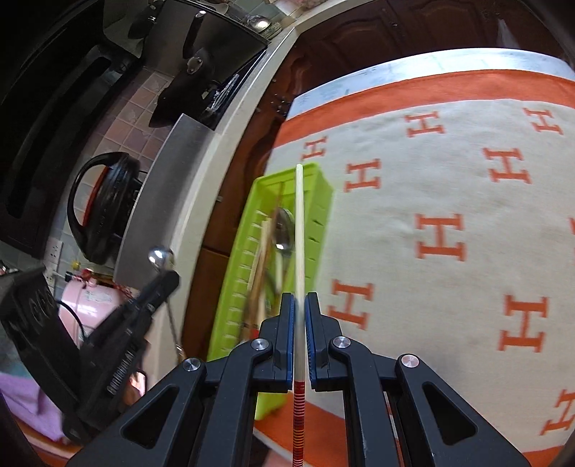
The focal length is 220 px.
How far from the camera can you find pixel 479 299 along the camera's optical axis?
13.3 centimetres

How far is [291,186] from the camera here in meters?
0.306

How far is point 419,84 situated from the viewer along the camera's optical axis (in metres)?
0.225

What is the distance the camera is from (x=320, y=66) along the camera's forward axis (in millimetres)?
631

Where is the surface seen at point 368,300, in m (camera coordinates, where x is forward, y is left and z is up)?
(0.203, -0.069, -0.052)

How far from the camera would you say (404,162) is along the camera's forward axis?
0.218 m

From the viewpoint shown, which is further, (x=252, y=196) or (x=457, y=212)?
(x=252, y=196)

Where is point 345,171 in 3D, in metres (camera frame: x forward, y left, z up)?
(0.271, -0.063, 0.098)

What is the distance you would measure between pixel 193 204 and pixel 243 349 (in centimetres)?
31.9

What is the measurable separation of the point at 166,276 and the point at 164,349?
21.8cm

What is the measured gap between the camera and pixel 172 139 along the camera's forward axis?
341 millimetres

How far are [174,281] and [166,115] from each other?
61.7 centimetres

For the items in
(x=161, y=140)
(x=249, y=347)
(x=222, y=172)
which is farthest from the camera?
(x=161, y=140)

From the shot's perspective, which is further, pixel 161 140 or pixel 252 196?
pixel 161 140

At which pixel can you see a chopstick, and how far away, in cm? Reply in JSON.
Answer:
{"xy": [299, 230], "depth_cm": 14.4}

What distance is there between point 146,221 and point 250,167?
24.1 cm

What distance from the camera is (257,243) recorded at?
319 millimetres

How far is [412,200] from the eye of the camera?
0.201 meters
